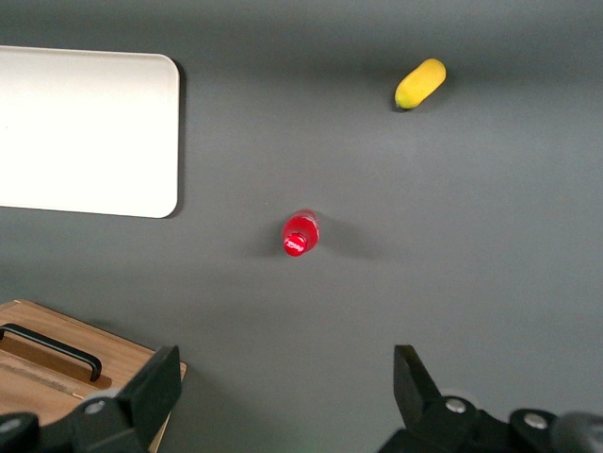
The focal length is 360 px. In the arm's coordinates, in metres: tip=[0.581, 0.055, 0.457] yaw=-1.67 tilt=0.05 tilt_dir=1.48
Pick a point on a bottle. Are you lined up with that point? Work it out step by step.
Bottle: pixel (300, 230)
Going straight down, the gripper lands at: (312, 233)
Error right in the image ~ -0.015 m
Error up in the image ~ 0.009 m
Image right, in the arm's axes = (cos(yaw), sin(yaw)) = (cos(-1.67), sin(-1.67)) = (-0.099, -0.995)
Image up, in the arm's axes = (-sin(yaw), cos(yaw)) = (0.995, -0.099)
Move = error right * image right + error up * image up = -0.015 * (-0.099, -0.995) + 0.009 * (0.995, -0.099) = (0.010, 0.014) m
New position = tip + move = (0.581, 0.055) + (0.010, 0.014) = (0.591, 0.069) m
Length of the move = sqrt(0.010**2 + 0.014**2) = 0.017 m
Lined up (within 0.02 m)? 0.017 < 0.02, so yes
